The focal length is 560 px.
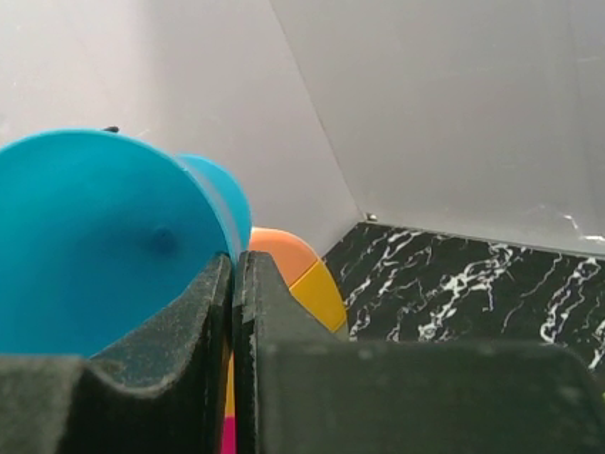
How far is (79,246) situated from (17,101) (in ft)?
1.73

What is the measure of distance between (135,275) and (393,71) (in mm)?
643

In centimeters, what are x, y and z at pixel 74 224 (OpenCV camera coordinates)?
(-7.3, -0.1, 17.5)

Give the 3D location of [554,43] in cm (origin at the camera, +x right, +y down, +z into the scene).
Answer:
(27.0, -19.8, 60.6)

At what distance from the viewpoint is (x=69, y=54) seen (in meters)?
0.65

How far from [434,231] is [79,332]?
0.74 meters

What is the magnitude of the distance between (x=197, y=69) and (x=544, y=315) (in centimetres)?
53.6

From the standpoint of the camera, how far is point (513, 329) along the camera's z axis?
0.65 m

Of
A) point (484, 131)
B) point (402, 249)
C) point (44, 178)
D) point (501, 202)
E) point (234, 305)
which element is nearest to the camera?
point (234, 305)

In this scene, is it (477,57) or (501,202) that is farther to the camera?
(501,202)

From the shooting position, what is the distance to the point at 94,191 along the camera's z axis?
0.17 meters

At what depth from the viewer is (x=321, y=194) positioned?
94.6cm

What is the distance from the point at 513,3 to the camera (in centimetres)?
60.9

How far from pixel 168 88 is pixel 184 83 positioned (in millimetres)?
25

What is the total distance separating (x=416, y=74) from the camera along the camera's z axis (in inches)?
29.42

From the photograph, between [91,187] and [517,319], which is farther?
[517,319]

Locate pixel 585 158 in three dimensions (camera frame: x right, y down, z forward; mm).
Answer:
(326, -80, 661)

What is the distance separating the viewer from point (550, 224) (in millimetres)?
743

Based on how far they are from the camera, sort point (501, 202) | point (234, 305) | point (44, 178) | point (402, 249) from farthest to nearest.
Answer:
1. point (402, 249)
2. point (501, 202)
3. point (44, 178)
4. point (234, 305)

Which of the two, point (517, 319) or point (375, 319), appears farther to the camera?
point (375, 319)

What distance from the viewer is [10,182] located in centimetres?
15.1

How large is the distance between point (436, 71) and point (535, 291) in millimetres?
297

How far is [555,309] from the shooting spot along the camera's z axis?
2.118 feet
